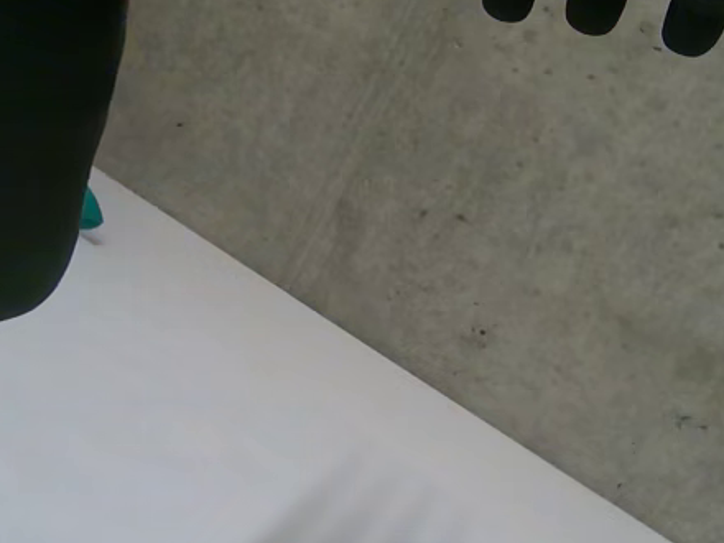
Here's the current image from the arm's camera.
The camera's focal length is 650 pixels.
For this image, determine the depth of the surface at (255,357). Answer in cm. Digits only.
54.4
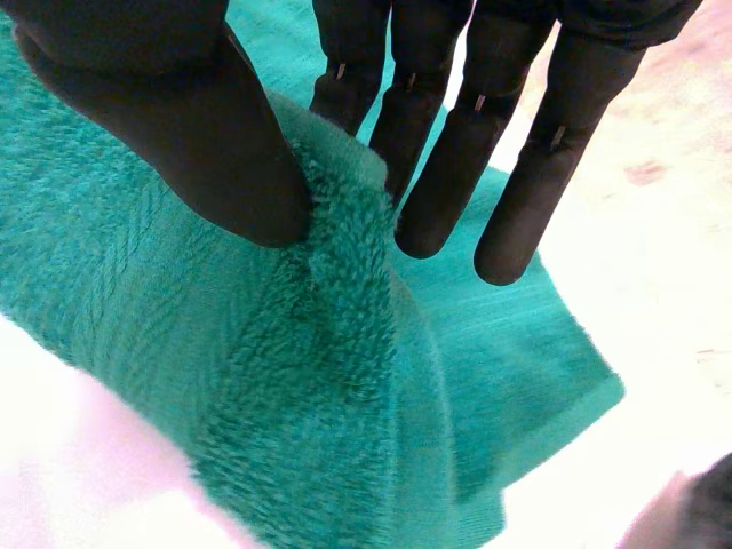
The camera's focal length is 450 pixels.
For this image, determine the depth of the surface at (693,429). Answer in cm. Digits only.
37.3
